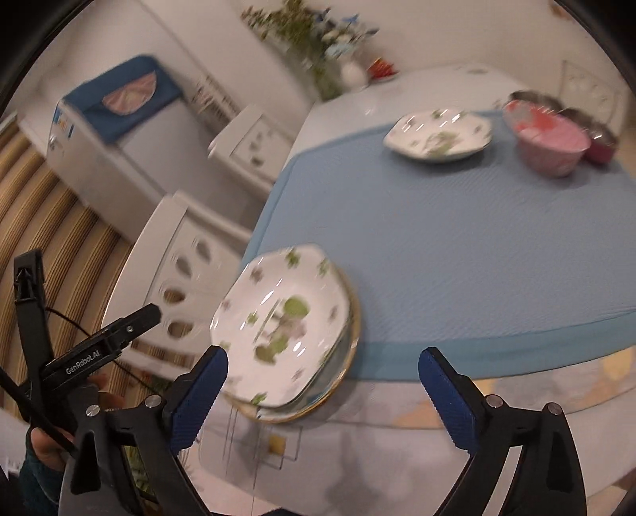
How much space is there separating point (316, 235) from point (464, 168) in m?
0.25

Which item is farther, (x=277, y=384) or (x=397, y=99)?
(x=397, y=99)

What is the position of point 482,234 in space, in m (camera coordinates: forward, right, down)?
(0.235, 0.187, -0.054)

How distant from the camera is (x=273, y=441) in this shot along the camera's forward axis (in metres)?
0.24

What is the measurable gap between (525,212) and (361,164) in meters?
0.29

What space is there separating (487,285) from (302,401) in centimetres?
21.3

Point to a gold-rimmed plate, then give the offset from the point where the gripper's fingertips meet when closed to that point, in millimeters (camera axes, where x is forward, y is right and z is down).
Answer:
(353, 330), offset (92, 30, 9)

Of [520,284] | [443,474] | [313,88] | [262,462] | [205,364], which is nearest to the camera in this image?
[205,364]

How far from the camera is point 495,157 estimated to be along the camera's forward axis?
0.901ft

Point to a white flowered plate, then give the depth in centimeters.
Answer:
[278, 322], 29.1 centimeters

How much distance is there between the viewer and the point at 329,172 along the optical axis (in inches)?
17.23

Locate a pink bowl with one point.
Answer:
(551, 143)

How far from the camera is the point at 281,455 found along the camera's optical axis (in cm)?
22.3

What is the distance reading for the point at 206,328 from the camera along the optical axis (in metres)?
0.42

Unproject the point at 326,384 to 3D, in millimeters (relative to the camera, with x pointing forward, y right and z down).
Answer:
(204, 6, 91)

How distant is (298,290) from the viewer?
299 mm

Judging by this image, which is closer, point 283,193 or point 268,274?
point 268,274

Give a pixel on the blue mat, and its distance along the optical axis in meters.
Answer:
[456,237], 0.250 meters

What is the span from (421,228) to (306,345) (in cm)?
19.5

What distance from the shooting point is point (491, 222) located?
0.772 feet

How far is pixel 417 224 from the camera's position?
284 millimetres
